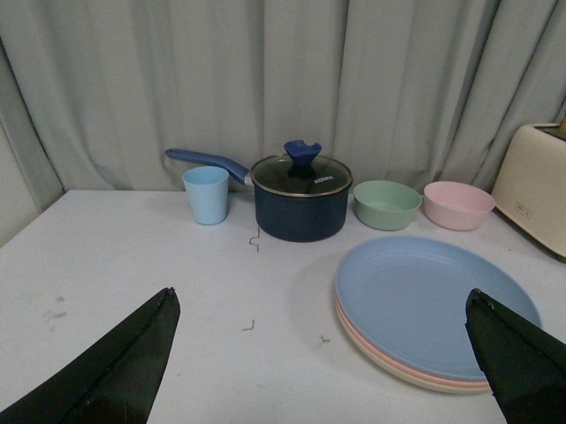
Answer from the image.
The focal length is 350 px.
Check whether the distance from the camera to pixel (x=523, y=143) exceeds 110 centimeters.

no

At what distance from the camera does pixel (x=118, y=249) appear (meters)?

Estimated at 0.551 meters.

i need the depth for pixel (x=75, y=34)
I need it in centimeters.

That's 53.9 centimeters.

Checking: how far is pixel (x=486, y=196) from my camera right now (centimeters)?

It's about 64.0 centimeters away.

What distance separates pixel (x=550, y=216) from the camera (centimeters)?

Depth: 54.7 centimeters.

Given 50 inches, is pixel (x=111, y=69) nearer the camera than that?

yes

